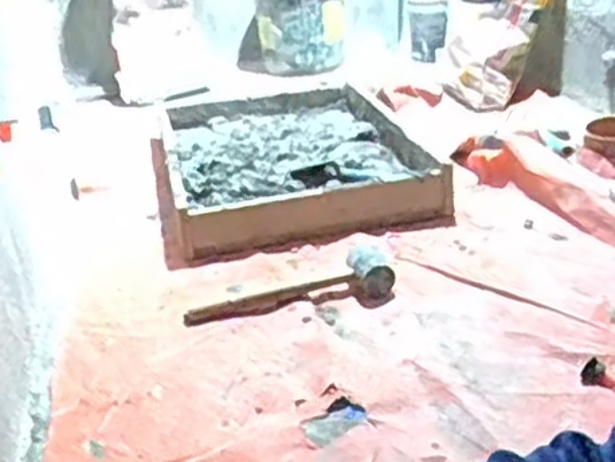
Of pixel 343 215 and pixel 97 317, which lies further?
pixel 343 215

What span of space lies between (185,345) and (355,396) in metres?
0.30

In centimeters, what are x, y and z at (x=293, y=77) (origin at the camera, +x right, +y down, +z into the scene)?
(-4.9, -50.3, 283.8)

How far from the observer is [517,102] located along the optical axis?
2.20 metres

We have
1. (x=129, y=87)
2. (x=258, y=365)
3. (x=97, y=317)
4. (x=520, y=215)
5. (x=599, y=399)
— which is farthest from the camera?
(x=129, y=87)

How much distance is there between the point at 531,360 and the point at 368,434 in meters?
0.28

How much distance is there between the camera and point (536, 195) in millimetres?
1612

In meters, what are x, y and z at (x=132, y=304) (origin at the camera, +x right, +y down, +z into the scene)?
(-0.300, 0.126, 1.439)

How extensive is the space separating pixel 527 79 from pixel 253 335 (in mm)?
1217

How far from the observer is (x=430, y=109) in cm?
222.9

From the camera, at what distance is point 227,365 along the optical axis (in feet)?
4.03

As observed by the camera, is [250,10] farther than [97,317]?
Yes

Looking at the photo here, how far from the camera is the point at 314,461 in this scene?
0.99 metres

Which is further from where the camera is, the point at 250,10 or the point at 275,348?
the point at 250,10

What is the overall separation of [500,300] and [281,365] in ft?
1.21

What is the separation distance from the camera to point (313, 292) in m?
1.42

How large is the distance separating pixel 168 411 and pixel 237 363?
0.472ft

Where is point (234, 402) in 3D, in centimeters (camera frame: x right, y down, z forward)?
(-10.0, 23.4, 114.5)

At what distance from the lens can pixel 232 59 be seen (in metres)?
2.90

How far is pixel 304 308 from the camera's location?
4.461 ft

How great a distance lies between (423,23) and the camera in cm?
273.6

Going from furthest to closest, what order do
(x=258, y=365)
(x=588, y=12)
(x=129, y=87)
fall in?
1. (x=129, y=87)
2. (x=588, y=12)
3. (x=258, y=365)

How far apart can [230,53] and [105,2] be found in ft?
1.49
